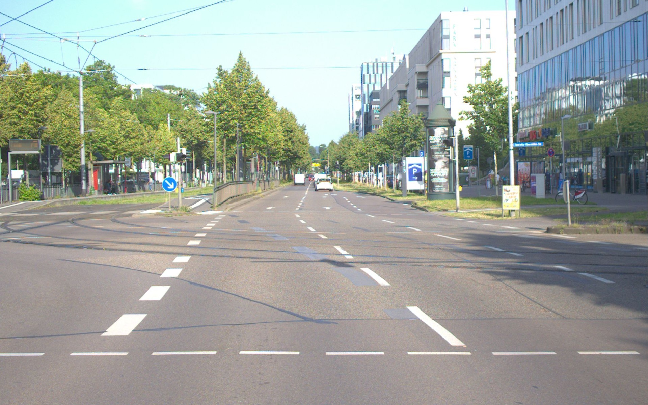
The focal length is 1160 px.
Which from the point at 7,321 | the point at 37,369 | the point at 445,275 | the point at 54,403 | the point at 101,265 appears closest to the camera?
the point at 54,403

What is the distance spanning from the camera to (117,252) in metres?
22.2

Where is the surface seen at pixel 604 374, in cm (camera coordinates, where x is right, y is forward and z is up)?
(214, 874, -132)

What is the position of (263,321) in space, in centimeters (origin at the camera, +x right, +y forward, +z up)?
(-60, 1179, -124)

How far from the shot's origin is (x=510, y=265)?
18115 mm

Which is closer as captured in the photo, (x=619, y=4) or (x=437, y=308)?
(x=437, y=308)

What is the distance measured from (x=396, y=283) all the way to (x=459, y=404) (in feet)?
25.7

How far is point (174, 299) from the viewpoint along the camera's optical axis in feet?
45.2

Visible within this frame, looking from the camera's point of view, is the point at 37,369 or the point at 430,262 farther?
the point at 430,262

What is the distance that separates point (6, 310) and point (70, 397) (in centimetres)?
502

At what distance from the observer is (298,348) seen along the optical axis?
992 centimetres

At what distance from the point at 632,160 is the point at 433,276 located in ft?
195

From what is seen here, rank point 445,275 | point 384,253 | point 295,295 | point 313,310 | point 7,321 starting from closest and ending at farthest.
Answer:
point 7,321 → point 313,310 → point 295,295 → point 445,275 → point 384,253

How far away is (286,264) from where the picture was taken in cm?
1865

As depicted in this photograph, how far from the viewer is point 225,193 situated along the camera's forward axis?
53.8 meters

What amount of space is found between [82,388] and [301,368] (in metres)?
1.77

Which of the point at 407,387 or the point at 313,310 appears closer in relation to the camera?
the point at 407,387

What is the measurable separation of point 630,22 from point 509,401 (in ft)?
228

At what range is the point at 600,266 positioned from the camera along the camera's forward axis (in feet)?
59.2

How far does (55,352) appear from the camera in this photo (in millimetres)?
9809

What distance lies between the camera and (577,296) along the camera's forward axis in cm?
1389

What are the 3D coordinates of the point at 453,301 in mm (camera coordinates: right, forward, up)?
(1518, 13299, -1179)

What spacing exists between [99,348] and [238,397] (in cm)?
251
